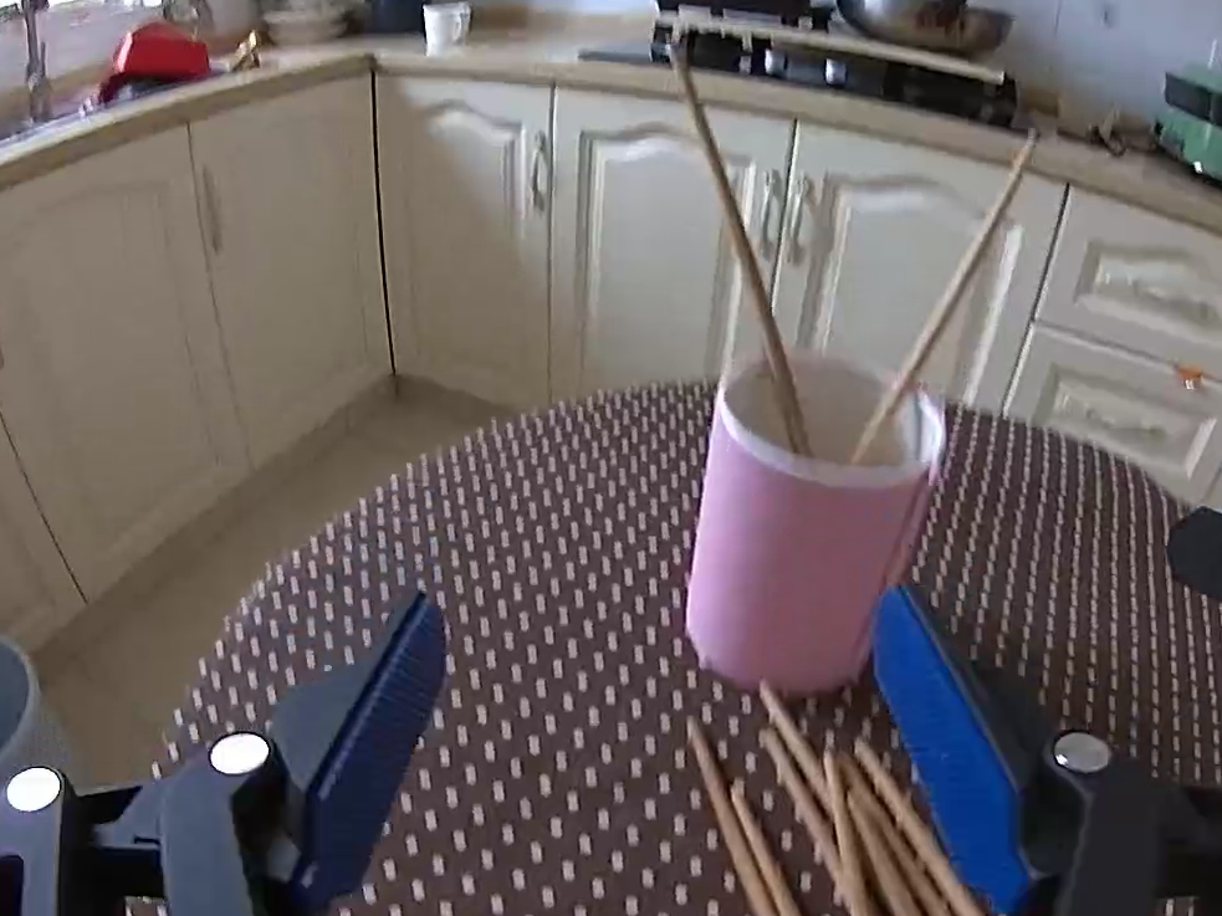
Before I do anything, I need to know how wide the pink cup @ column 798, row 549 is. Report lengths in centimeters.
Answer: 8 cm
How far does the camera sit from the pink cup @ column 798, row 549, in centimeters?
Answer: 24 cm
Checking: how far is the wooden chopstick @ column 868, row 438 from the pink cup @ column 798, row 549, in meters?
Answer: 0.06 m
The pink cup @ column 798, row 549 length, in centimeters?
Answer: 13 cm
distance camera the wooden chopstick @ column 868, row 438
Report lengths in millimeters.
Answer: 277 mm
